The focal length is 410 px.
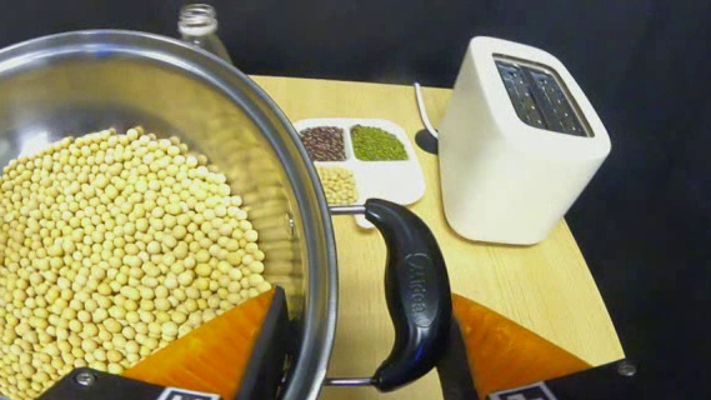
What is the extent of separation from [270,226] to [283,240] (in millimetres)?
13

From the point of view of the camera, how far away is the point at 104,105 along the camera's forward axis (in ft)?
0.666

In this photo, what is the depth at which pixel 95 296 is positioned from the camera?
6.24 inches

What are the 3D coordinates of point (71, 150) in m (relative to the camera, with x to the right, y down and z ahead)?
(-0.167, -0.028, 0.199)

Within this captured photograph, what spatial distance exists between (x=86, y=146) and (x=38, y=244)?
74mm

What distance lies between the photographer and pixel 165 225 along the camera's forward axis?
7.46 inches

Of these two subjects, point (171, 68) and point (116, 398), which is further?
point (171, 68)

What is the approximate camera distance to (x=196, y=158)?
21.2cm

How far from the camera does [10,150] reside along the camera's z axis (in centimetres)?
18.6

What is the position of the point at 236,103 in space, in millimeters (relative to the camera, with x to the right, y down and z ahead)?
(-52, -48, 171)

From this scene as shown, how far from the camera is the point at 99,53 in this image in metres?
0.179

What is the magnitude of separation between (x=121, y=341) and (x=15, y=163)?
146mm

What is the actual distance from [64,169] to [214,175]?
0.309 feet

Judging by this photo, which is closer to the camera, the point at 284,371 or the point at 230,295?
the point at 284,371

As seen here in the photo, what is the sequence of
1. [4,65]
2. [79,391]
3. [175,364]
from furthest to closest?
[4,65] > [175,364] > [79,391]

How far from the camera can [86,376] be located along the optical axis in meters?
0.072

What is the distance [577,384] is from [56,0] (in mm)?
719

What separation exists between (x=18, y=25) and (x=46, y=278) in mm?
580

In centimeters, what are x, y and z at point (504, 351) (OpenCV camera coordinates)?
(4.1, 4.8, 10.1)

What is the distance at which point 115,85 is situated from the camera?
195mm

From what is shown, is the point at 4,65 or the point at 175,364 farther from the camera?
the point at 4,65

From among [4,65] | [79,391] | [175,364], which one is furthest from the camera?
[4,65]

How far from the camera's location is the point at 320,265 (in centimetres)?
12.9
